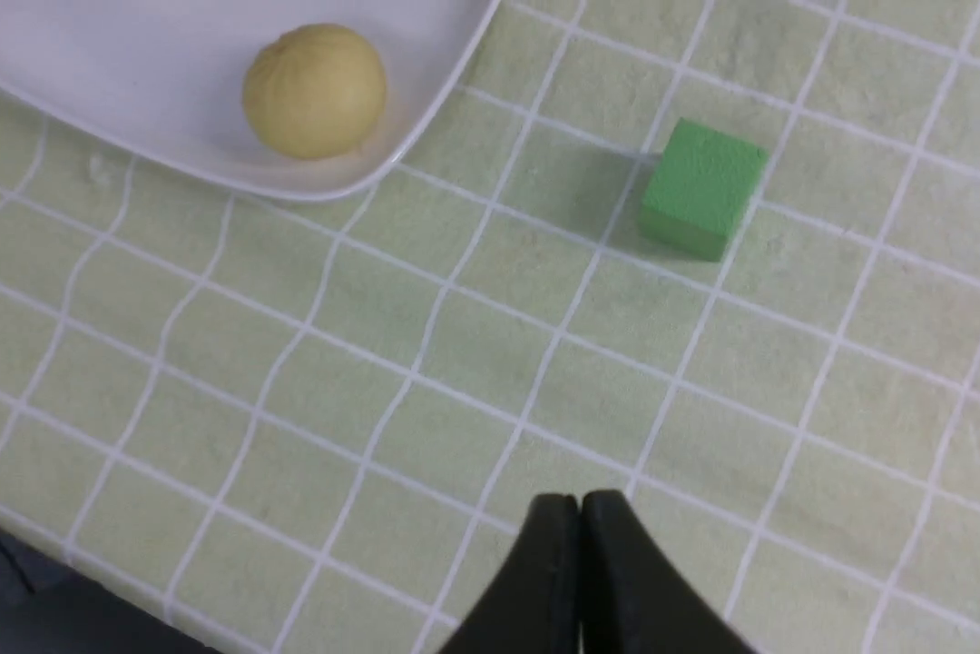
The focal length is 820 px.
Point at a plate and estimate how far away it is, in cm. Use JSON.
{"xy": [126, 66], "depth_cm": 36.1}
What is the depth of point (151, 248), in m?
0.352
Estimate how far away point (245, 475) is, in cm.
32.9
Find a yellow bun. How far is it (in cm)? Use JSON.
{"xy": [316, 78], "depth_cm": 30.5}
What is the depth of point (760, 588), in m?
0.300
